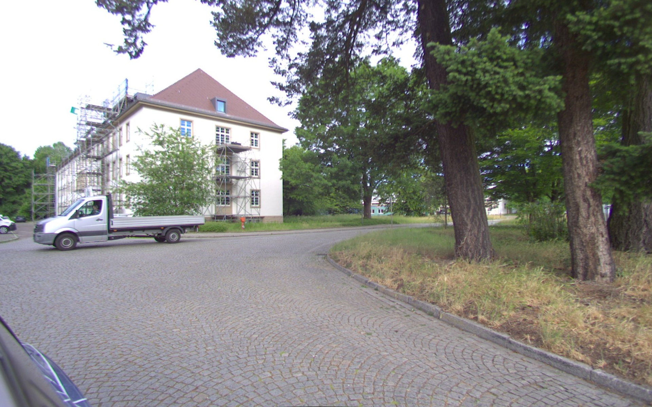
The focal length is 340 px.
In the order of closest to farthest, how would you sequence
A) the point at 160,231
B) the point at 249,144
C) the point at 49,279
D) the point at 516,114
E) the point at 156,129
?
the point at 516,114 → the point at 49,279 → the point at 160,231 → the point at 156,129 → the point at 249,144

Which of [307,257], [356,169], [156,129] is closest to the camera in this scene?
[307,257]

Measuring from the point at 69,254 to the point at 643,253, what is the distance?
17.1 m

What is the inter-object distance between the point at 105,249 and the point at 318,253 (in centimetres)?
970

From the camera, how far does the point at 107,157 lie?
1625 inches

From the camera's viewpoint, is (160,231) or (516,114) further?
(160,231)

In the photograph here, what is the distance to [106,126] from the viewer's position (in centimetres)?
4212

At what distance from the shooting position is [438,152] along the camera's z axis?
8377 mm

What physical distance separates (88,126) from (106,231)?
34.8 meters

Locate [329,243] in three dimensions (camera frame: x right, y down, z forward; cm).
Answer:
(45, 213, 1822)

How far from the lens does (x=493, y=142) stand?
561 centimetres

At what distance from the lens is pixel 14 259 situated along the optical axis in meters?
11.9

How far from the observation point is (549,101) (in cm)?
454

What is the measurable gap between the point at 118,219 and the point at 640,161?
17289 millimetres

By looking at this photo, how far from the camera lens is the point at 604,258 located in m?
4.99

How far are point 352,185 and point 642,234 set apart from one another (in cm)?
3036

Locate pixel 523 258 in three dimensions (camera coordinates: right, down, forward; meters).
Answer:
(4.02, 1.09, 6.74)

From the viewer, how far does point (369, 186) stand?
38118 millimetres

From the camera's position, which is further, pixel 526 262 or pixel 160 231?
pixel 160 231

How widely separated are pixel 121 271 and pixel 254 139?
34145 millimetres

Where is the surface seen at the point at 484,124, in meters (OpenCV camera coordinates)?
(2.59, -1.20, 5.36)

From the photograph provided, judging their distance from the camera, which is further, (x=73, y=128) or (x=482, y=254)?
(x=73, y=128)

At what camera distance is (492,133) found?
5478mm
